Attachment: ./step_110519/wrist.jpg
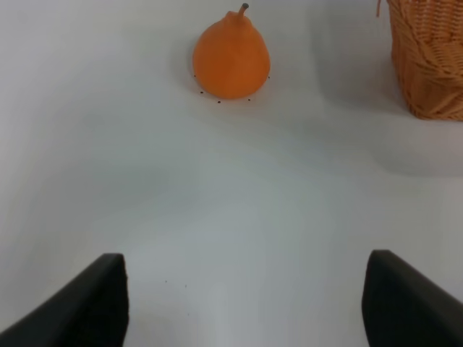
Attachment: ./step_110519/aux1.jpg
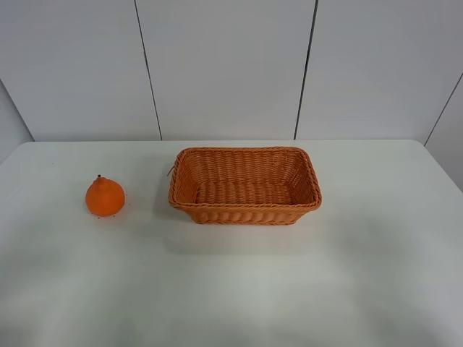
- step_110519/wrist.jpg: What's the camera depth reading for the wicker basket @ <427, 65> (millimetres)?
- 369 millimeters
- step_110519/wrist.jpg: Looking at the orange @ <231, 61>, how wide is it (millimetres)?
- 83 millimeters
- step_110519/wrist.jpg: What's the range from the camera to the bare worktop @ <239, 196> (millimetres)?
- 424 millimeters
